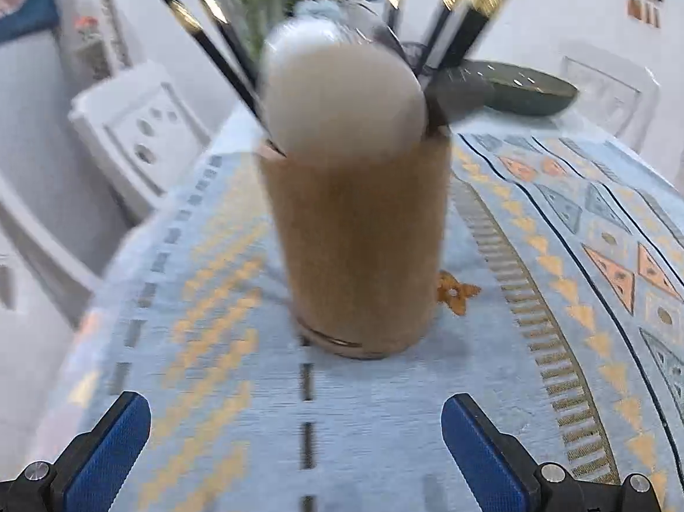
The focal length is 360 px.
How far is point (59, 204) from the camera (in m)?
0.807
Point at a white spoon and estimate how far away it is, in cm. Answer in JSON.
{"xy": [344, 91], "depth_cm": 10.4}
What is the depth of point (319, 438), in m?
0.169
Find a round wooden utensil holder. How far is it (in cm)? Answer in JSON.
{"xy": [358, 249], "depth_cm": 14.8}
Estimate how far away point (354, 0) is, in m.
0.667
